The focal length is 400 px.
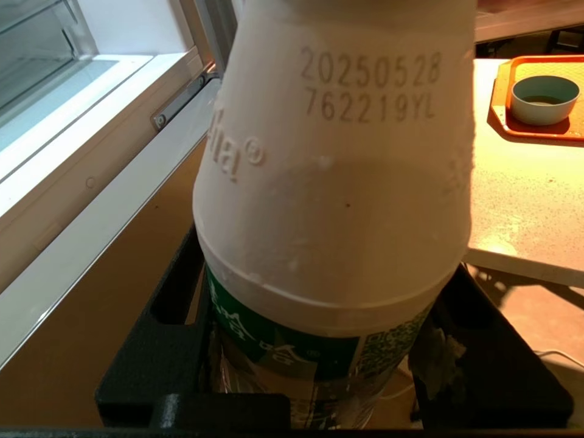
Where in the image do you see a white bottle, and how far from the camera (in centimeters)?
(335, 182), 6.0 centimeters

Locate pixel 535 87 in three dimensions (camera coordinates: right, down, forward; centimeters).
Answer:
(49.1, -26.4, 81.4)

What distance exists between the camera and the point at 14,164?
0.347m

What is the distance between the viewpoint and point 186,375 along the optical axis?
0.234ft

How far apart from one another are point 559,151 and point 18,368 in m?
0.841

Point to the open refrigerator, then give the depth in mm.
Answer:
[5, 182], 330 mm

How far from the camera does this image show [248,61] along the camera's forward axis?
61mm

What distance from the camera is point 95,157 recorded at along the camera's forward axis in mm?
356

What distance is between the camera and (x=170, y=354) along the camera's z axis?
7.5 centimetres

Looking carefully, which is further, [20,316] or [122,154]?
[122,154]

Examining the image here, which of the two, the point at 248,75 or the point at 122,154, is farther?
the point at 122,154

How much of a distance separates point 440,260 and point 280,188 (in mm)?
32

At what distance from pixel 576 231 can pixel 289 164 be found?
2.288 feet

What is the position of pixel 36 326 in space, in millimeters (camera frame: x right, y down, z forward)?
(-181, 77, 272)

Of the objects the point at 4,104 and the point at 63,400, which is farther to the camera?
the point at 4,104

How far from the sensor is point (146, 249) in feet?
1.110

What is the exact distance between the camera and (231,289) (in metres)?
0.077

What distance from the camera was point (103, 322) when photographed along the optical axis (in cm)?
31.2
